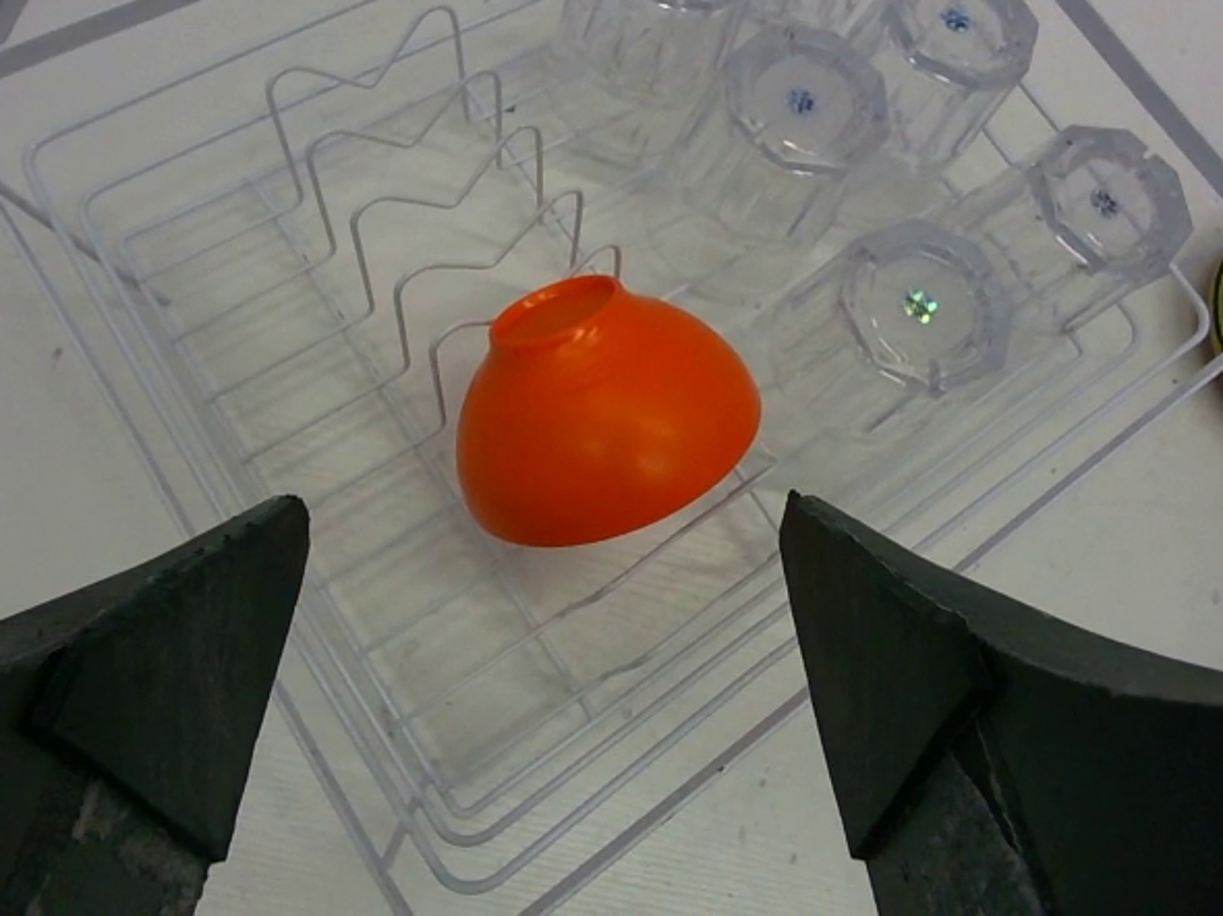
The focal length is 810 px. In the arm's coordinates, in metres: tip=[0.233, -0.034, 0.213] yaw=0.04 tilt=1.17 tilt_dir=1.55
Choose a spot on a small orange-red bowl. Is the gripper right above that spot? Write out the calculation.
Small orange-red bowl: at (612, 409)
Spot straight below the gripper: (482, 635)
Gap right in the image ≈ 0.031 m
Gap up in the image ≈ 0.060 m
Image right, in the arm's axes = (cos(yaw), sin(yaw)) = (cos(0.04), sin(0.04)) = (0.999, 0.040)
Image up, in the arm's axes = (-sin(yaw), cos(yaw)) = (-0.040, 0.999)
Move = gap right * image right + gap up * image up = 0.031 * (0.999, 0.040) + 0.060 * (-0.040, 0.999) = (0.029, 0.061) m
Goal = tip + move = (0.233, -0.034) + (0.029, 0.061) = (0.262, 0.027) m
Distance to move = sqrt(0.029^2 + 0.061^2) = 0.068 m
Lined up (within 0.02 m)? 0.068 >= 0.02, so no
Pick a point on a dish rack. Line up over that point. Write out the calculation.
Dish rack: at (274, 233)
Spot straight below the gripper: (482, 635)
Gap right in the image ≈ -0.101 m
Gap up in the image ≈ 0.176 m
Image right, in the arm's axes = (cos(yaw), sin(yaw)) = (cos(0.04), sin(0.04)) = (0.999, 0.040)
Image up, in the arm's axes = (-sin(yaw), cos(yaw)) = (-0.040, 0.999)
Move = gap right * image right + gap up * image up = -0.101 * (0.999, 0.040) + 0.176 * (-0.040, 0.999) = (-0.108, 0.172) m
Goal = tip + move = (0.233, -0.034) + (-0.108, 0.172) = (0.125, 0.138) m
Distance to move = sqrt((-0.108)^2 + 0.172^2) = 0.203 m
Already lined up (within 0.02 m)? 0.203 >= 0.02, so no
